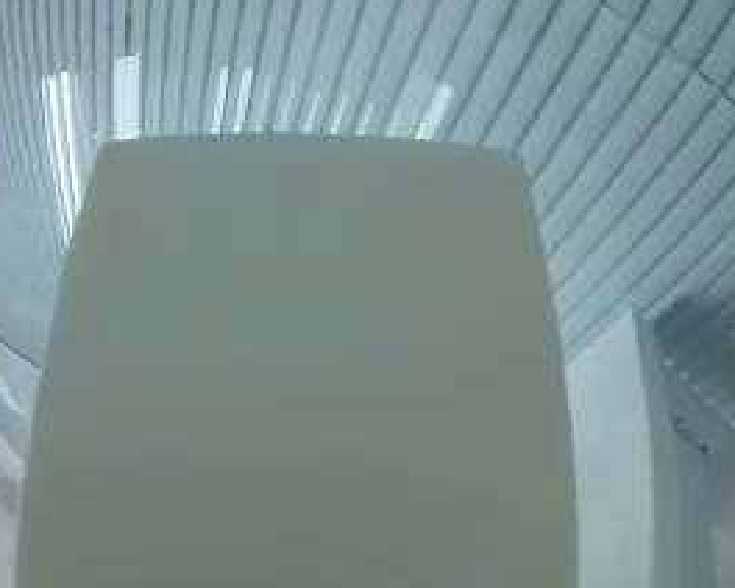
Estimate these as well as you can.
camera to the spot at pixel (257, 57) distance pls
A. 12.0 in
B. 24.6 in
A
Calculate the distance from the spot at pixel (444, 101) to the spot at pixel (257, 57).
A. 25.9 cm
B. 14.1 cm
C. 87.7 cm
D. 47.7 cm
B
